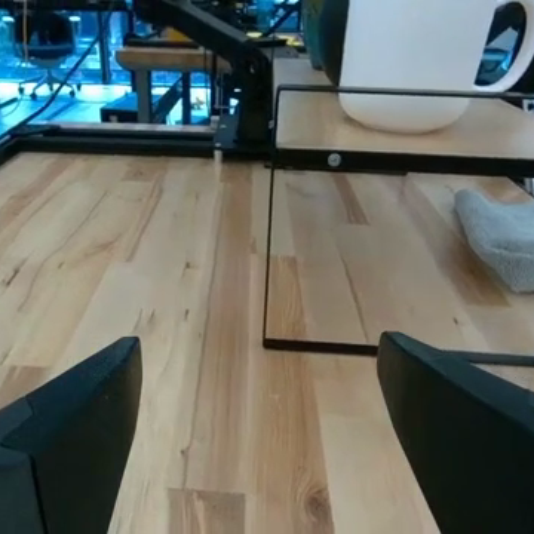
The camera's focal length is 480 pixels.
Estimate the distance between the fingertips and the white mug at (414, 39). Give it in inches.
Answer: Something like 10.3 inches.
